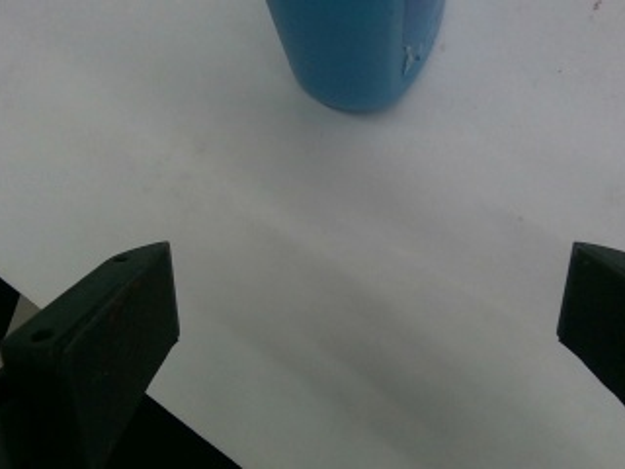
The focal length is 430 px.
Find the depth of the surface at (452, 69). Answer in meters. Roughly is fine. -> about 0.16 m
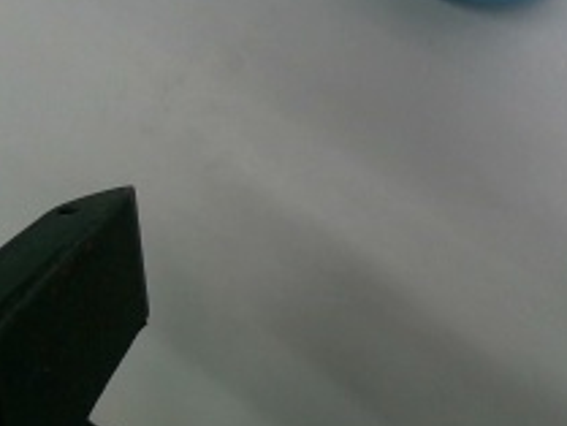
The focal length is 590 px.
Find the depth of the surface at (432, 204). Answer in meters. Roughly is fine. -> about 0.13 m
